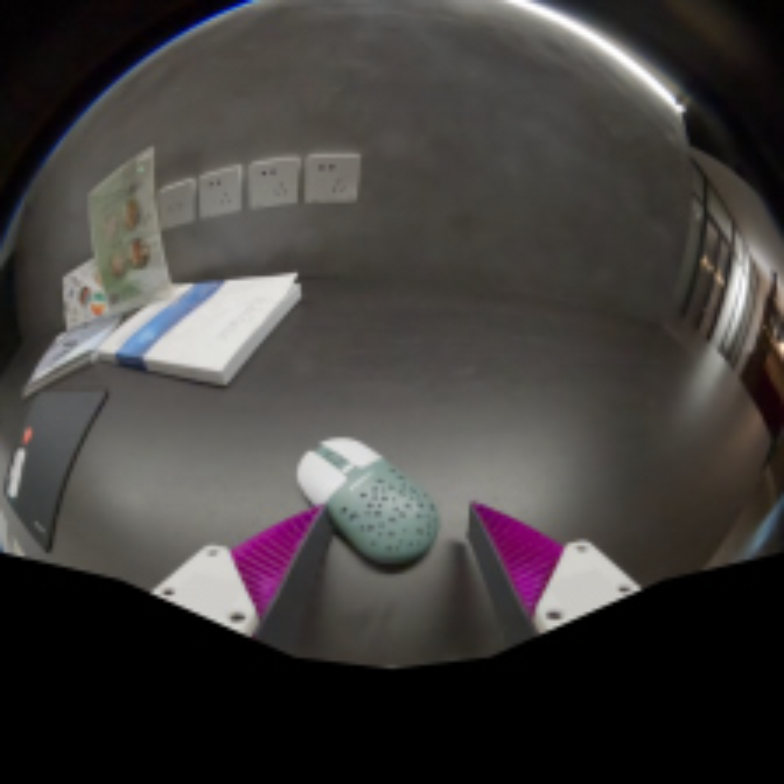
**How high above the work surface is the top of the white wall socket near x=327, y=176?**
0.230m

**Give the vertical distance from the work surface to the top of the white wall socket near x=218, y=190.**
0.227m

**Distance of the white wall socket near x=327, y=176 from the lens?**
0.401m

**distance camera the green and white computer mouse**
0.167m

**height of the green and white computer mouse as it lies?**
0.039m

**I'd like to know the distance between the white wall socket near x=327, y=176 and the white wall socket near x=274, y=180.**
0.090m

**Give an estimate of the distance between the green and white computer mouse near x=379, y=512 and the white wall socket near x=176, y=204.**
0.607m

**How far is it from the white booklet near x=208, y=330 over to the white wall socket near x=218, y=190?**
0.287m

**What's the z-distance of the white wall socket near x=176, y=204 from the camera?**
0.370m

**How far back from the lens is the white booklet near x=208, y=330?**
0.329m

